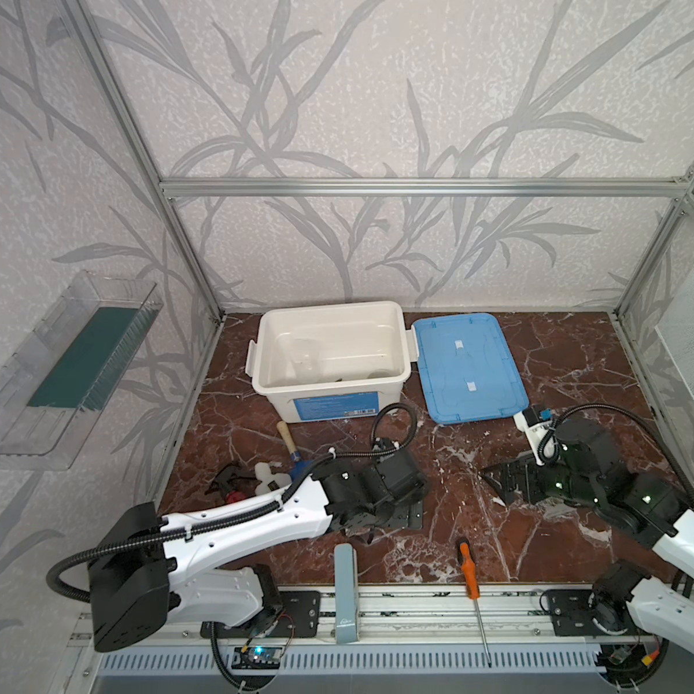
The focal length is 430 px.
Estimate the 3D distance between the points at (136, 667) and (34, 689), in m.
0.152
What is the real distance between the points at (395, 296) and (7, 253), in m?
0.840
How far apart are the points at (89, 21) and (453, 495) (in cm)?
109.6
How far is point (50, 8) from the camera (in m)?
0.691
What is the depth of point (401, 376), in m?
0.881
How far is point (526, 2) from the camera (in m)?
0.733
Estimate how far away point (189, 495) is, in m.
0.897
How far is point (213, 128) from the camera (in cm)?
88.2
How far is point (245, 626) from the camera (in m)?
0.643
